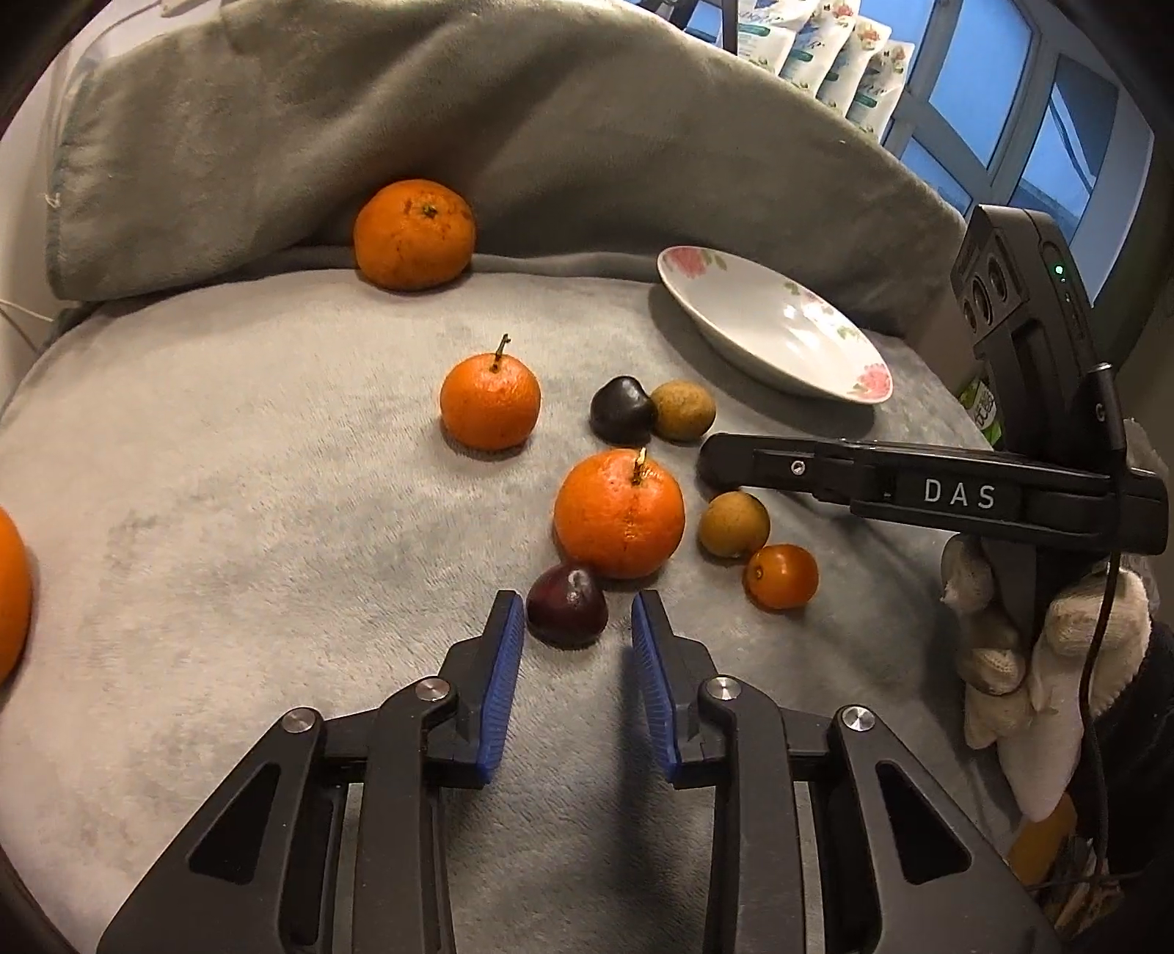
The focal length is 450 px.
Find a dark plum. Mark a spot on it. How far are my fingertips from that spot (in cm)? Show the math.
Where the fingertips would meet: at (577, 604), depth ≈ 13.1 cm
Dark plum: at (567, 604), depth ≈ 11.9 cm
Forward = object depth - fingertip depth = 11.9 - 13.1 = -1.2 cm
Right of the fingertips ≈ -0.3 cm
Down from the fingertips ≈ -0.3 cm
Distance = √(forward² + right² + down²) = √((-1.2)² + (-0.3)² + (-0.3)²) = 1.3 cm
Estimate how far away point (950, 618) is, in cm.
16.2
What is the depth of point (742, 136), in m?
0.23
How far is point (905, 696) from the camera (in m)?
0.13
